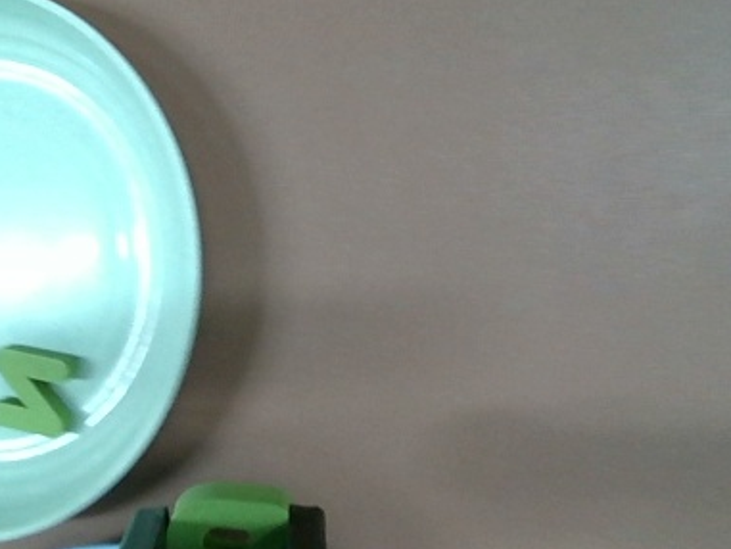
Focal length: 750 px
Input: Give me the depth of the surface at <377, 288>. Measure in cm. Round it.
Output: 25 centimeters
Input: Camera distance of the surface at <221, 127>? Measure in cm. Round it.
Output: 26 centimeters
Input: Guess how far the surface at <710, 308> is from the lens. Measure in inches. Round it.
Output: 9 inches
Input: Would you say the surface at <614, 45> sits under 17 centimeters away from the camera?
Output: No
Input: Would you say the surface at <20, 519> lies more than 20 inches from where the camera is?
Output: No
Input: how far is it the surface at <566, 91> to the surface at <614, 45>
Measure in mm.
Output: 19 millimeters
